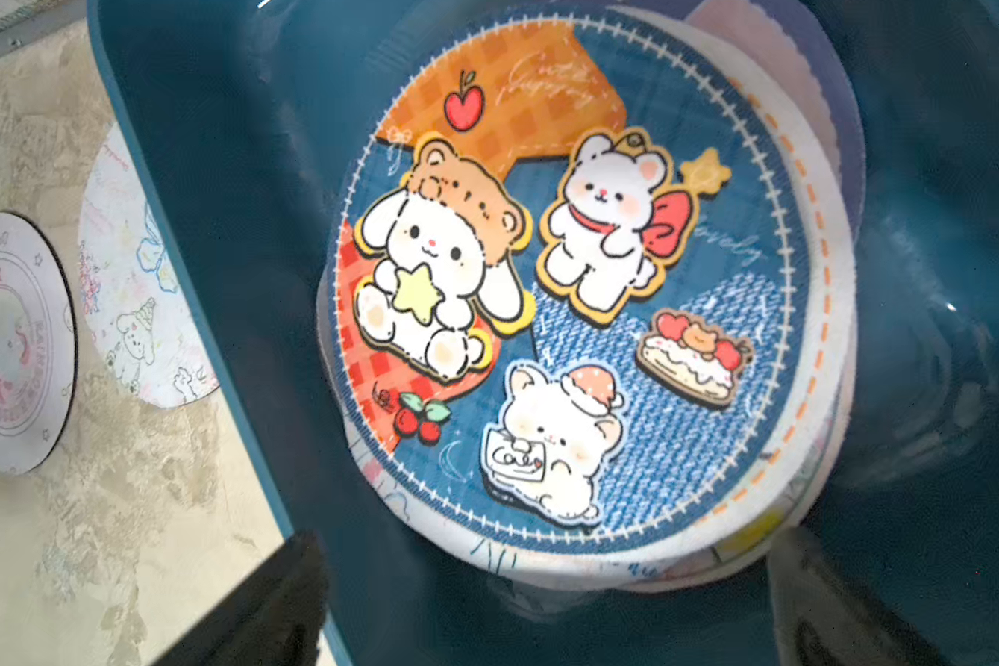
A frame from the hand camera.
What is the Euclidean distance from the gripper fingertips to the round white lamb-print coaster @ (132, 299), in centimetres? 35.2 centimetres
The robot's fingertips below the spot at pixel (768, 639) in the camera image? no
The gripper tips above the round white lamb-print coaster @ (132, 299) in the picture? no
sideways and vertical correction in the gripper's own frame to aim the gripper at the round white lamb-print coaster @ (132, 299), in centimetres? 26.9 centimetres left; 6.6 centimetres down
